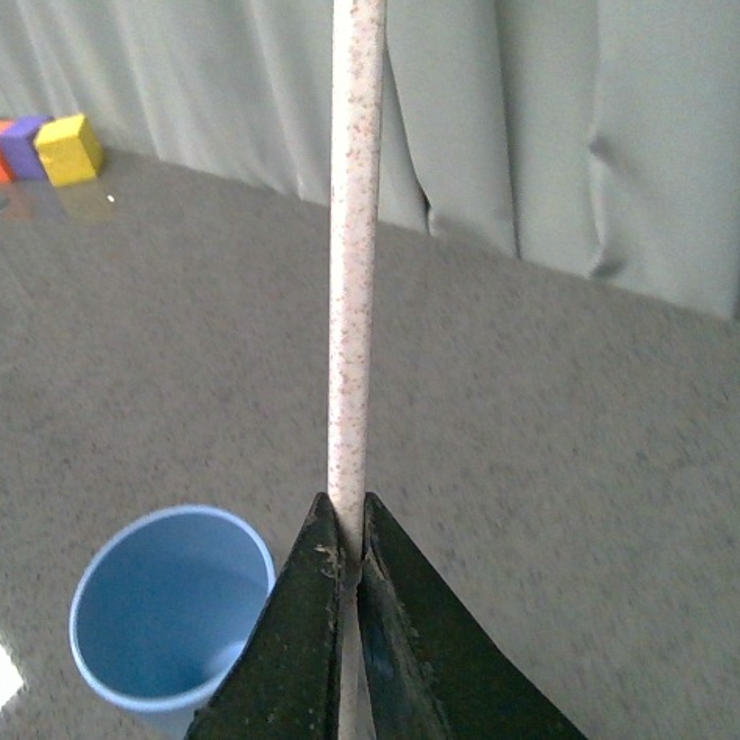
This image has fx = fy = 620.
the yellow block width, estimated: 77 millimeters.
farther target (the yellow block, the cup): The yellow block.
